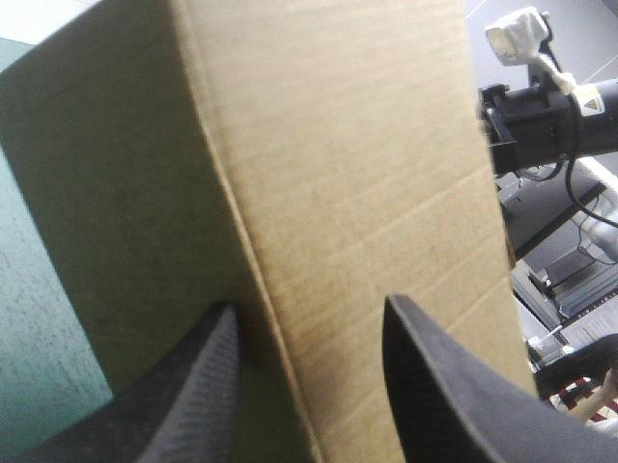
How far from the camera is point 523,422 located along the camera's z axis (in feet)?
0.216

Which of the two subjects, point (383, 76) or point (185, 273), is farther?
point (383, 76)

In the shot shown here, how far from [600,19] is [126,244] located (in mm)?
3301

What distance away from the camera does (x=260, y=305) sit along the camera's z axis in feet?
0.375

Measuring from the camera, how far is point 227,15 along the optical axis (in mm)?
110

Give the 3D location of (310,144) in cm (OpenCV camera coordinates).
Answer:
(0.1, -1.7, 12.8)

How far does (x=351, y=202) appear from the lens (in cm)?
13.9

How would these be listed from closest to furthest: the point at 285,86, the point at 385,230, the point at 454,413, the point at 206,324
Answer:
the point at 454,413, the point at 206,324, the point at 285,86, the point at 385,230

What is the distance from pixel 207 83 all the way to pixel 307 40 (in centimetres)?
3.7

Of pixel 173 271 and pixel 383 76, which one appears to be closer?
pixel 173 271

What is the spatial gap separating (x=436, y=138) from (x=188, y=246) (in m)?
0.102

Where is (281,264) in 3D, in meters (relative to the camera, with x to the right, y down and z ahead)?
(-0.006, 0.014, 0.118)

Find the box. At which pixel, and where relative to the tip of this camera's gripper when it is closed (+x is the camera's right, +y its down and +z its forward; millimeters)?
(358, 193), offset (14, -36, 22)

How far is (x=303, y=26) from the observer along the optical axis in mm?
128

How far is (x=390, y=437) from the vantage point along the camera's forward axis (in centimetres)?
14.7

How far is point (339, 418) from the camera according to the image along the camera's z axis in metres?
0.130

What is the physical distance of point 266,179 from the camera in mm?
116

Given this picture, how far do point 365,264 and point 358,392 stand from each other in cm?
3.6
